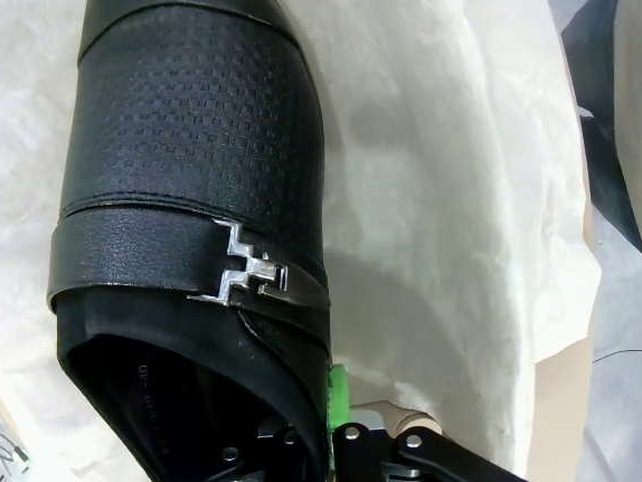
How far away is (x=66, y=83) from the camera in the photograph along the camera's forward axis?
8.30 inches

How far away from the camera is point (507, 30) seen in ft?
0.589

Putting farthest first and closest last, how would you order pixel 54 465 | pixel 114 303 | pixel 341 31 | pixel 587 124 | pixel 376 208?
pixel 587 124
pixel 54 465
pixel 376 208
pixel 341 31
pixel 114 303

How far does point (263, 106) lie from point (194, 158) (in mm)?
27

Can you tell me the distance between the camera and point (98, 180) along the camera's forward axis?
91 mm

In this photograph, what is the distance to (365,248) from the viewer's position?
0.220 meters

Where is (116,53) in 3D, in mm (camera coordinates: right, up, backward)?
(-61, 57, -103)

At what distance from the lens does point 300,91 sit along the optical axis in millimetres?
126

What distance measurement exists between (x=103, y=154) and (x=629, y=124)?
0.402 metres

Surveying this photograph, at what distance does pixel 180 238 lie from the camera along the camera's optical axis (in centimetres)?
8.9

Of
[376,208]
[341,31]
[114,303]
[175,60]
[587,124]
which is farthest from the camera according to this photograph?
[587,124]

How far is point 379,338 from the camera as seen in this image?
0.237m

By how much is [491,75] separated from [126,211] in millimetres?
187

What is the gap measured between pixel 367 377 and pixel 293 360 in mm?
165

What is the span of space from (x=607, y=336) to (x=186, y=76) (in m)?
1.538

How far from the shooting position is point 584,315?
8.74 inches

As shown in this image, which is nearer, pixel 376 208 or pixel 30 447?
pixel 376 208

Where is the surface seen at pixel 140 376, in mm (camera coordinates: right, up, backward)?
(-53, -39, -107)

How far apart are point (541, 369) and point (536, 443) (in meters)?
0.078

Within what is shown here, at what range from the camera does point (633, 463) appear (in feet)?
4.392

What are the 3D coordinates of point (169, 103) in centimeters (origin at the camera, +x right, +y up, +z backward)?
(-4.0, 3.7, -9.9)

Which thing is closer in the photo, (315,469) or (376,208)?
(315,469)

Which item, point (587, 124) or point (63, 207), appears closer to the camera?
point (63, 207)
